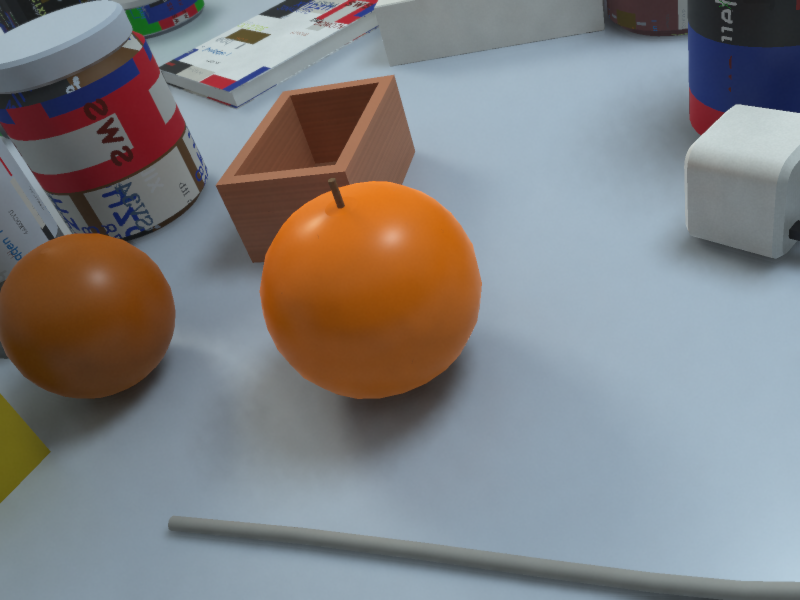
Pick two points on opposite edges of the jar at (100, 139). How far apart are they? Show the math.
True size ~ 12.6 cm
Edge pixels: (41, 16), (146, 234)
Apparent size = sqrt((146 - 41)**2 + (234 - 16)**2) = 242 px
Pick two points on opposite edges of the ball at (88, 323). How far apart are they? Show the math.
True size ~ 6.4 cm
Edge pixels: (88, 233), (88, 398)
Apparent size = 398 - 233 = 165 px
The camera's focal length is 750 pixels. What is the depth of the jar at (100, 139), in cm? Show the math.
Depth = focal length * true size / apparent size = 750 * 12.6 / 242 = 39.0 cm
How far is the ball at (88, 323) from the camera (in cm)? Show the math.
Depth = focal length * true size / apparent size = 750 * 6.4 / 165 = 29.1 cm
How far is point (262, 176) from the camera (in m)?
0.333
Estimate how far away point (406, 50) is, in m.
0.498
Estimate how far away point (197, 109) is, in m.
0.541
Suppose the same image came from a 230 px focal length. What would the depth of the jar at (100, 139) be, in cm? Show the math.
Depth = focal length * true size / apparent size = 230 * 12.6 / 242 = 12.0 cm
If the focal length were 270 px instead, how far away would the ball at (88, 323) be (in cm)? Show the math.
Depth = focal length * true size / apparent size = 270 * 6.4 / 165 = 10.5 cm
